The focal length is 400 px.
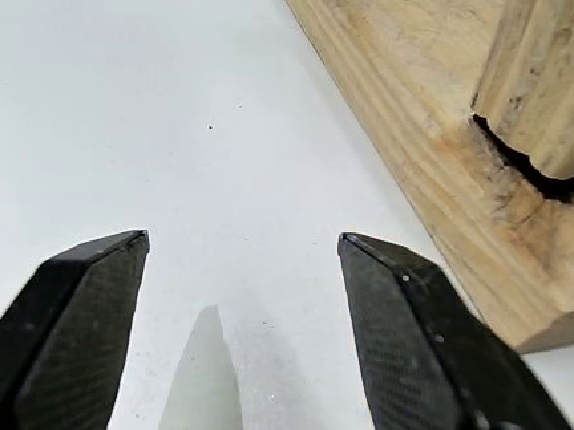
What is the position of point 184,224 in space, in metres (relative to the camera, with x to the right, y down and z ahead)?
(-0.037, 0.004, 0.142)

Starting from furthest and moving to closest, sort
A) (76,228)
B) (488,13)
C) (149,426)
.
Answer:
(488,13) → (76,228) → (149,426)

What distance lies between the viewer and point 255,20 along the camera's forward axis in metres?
0.245

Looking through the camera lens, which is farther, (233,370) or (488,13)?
(488,13)

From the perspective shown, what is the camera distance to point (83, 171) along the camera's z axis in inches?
6.15

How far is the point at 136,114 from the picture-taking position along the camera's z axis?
0.594ft

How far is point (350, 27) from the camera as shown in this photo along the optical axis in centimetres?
19.3

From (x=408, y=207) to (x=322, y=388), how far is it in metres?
0.074

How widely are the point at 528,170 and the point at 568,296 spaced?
0.145 feet

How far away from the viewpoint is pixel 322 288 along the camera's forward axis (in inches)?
5.05

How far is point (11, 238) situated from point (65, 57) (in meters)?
0.122

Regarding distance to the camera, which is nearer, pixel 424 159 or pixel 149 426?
pixel 149 426

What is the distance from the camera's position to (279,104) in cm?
19.2

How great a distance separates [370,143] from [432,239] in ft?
0.180

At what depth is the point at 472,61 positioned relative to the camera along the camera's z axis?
17.7 cm

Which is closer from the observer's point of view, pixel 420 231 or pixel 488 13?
pixel 420 231

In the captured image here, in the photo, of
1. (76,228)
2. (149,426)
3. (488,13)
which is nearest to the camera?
(149,426)

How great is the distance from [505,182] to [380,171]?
0.149 feet

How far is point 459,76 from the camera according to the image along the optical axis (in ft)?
0.559

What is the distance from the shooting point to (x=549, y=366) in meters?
0.113

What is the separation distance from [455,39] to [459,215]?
9.8 centimetres

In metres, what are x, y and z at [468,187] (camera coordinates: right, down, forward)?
(0.056, -0.008, 0.131)

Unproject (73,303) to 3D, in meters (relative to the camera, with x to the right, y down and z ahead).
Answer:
(-0.034, 0.014, 0.061)
